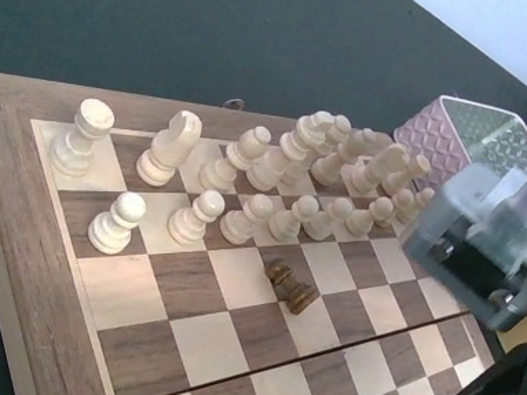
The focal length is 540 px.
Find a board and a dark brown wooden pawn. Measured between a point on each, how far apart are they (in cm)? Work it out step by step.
Board: at (163, 326), depth ≈ 21.4 cm
Dark brown wooden pawn: at (297, 295), depth ≈ 26.3 cm
Difference across the image ≈ 5.6 cm
Depth difference = 26.3 − 21.4 = 4.9 cm
Total distance = √(difference across the image² + depth difference²) = √(5.6² + 4.9²) = 7.4 cm
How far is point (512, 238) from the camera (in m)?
0.125
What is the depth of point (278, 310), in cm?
25.7
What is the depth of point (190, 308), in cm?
22.6
